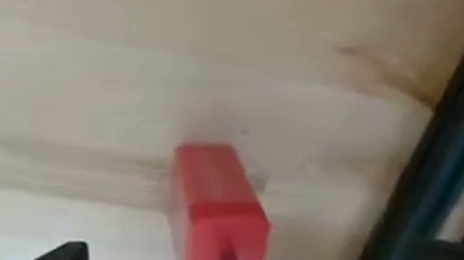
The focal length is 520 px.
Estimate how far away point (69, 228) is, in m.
0.232
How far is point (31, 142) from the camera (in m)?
0.208
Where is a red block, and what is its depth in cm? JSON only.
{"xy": [219, 230], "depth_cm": 18.0}
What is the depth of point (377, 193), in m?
0.249
